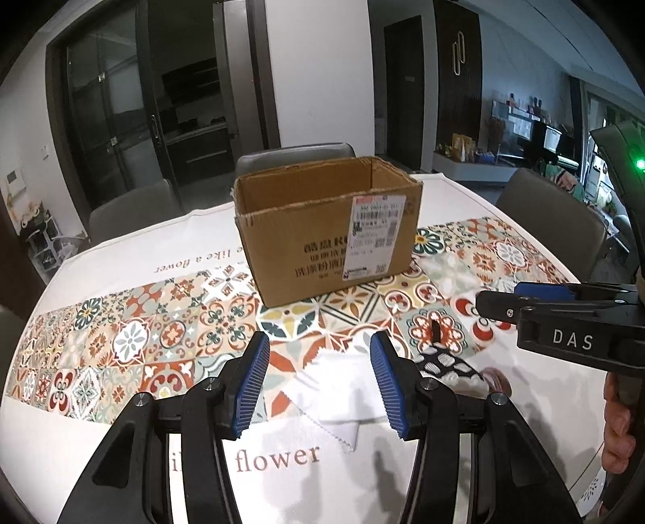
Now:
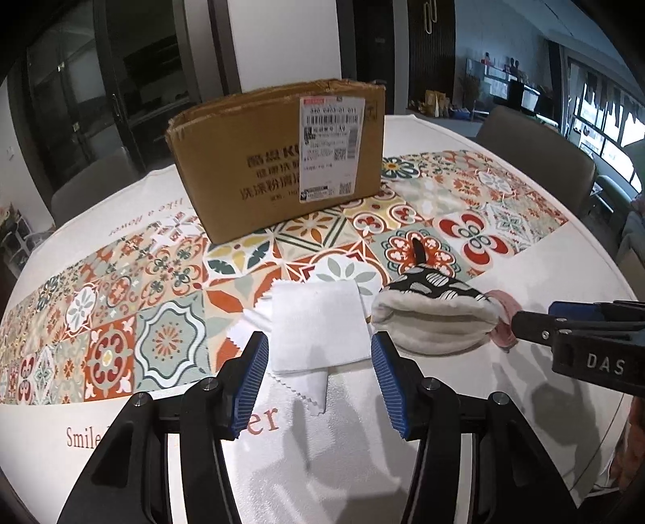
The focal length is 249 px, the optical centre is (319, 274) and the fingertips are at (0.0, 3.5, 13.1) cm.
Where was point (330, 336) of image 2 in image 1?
[363, 396]
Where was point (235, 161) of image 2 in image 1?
[294, 247]
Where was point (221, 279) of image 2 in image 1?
[274, 341]
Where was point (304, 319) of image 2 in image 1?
[344, 383]
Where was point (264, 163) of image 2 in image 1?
[318, 249]
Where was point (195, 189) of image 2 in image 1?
[258, 267]
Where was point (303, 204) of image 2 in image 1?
[345, 281]
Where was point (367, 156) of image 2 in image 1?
[401, 243]
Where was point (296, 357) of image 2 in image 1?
[336, 411]
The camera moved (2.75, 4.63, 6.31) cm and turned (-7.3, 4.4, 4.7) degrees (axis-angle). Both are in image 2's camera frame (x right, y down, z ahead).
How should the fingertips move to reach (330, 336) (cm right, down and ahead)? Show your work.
Same point in image 1: (363, 396)
Lens distortion: too large to triangulate
Depth ≈ 18.8 cm
Right of the camera = (x − centre x) × depth / focal length = (330 − 319) × 18.8 / 249 = 0.8 cm
Down from the camera = (y − centre y) × depth / focal length = (336 − 274) × 18.8 / 249 = 4.7 cm
From the fingertips = (right, down, depth) − fingertips = (0.8, 4.7, 18.8) − (0.0, 3.5, 13.1) = (0.8, 1.2, 5.7) cm
Between the fingers? no
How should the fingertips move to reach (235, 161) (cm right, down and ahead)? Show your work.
Same point in image 1: (294, 247)
Lens distortion: too large to triangulate
Depth ≈ 21.5 cm
Right of the camera ≈ -8.2 cm
Down from the camera ≈ -11.0 cm
From the fingertips = (right, down, depth) − fingertips = (-8.2, -11.0, 21.5) − (0.0, 3.5, 13.1) = (-8.2, -14.5, 8.4) cm
Between the fingers? no
